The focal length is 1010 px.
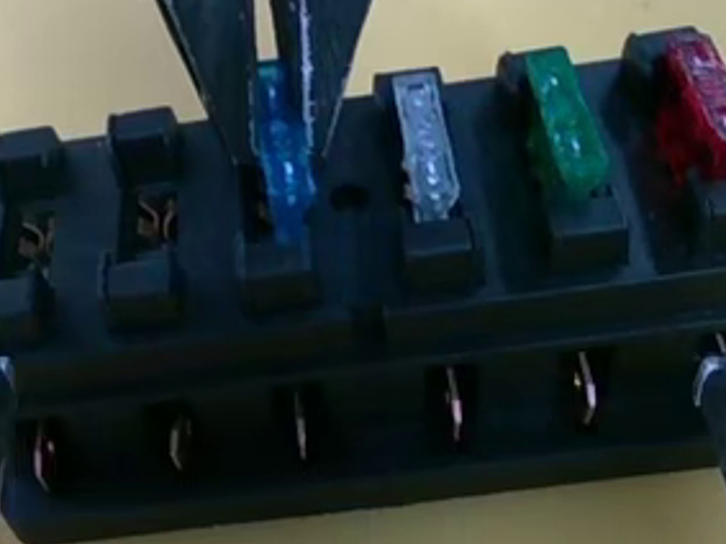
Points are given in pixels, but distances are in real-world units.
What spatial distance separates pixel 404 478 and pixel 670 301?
3.5cm

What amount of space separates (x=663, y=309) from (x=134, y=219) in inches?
2.38

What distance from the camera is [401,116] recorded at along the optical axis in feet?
0.378

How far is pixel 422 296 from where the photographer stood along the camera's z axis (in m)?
0.109

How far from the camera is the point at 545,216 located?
0.111 metres

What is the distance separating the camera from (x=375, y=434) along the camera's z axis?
4.67 inches

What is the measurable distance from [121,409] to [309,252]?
0.091 feet

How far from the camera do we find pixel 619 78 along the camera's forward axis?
12.9 cm

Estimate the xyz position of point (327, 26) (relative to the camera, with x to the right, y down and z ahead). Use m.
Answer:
(-0.004, -0.025, 0.104)

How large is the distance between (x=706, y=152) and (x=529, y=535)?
48 mm

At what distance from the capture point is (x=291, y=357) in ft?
0.360

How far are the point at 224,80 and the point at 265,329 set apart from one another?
0.026 metres

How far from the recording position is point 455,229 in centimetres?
10.6

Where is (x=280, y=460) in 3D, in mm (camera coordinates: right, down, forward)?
(-10, 22, 118)

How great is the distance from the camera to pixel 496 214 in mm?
115

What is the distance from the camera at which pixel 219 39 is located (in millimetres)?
101

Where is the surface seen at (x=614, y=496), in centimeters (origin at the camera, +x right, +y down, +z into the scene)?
(3.0, 2.7, 12.3)
